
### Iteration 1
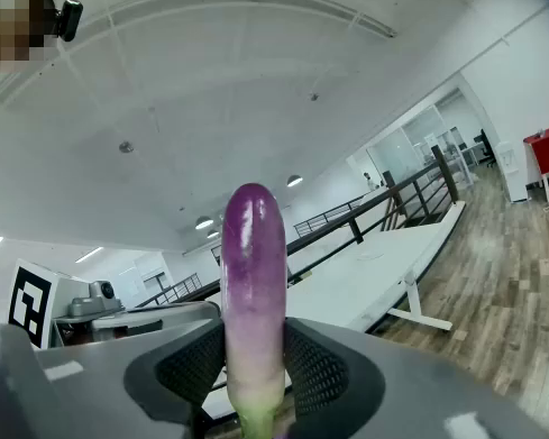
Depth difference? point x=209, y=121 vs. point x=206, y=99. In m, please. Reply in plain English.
Roughly 0.41 m.
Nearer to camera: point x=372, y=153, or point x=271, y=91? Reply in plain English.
That would be point x=271, y=91.
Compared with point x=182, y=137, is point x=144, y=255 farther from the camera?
yes

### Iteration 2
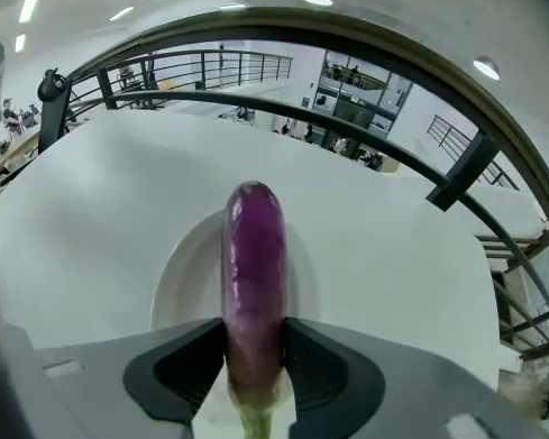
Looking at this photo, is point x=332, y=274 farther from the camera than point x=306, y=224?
no
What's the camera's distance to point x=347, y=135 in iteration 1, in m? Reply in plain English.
Roughly 4.32 m.
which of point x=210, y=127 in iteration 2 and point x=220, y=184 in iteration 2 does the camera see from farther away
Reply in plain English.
Looks like point x=210, y=127 in iteration 2.
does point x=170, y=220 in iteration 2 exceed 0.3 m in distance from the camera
no
